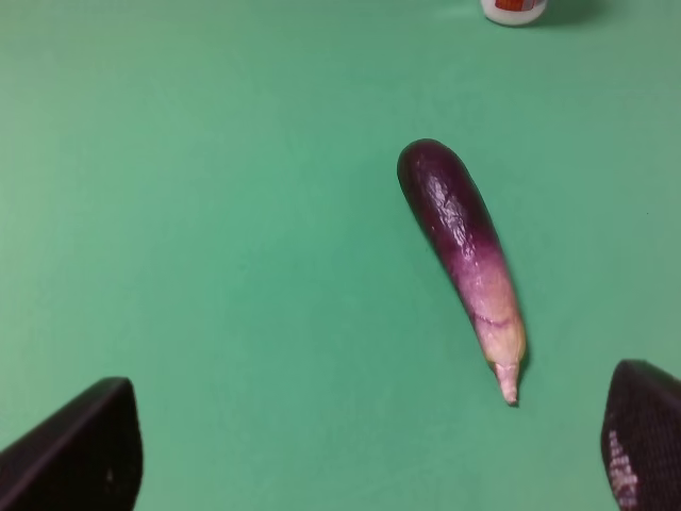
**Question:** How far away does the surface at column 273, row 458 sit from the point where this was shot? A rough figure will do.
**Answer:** about 30 centimetres

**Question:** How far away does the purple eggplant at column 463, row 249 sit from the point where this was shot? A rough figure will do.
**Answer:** about 32 centimetres

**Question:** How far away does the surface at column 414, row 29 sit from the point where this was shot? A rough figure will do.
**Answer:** about 48 centimetres

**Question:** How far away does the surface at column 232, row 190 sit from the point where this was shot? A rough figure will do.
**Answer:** about 39 centimetres

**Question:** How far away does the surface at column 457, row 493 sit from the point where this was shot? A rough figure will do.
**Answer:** about 29 centimetres

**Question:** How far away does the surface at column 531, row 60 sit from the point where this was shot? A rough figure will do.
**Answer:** about 45 centimetres

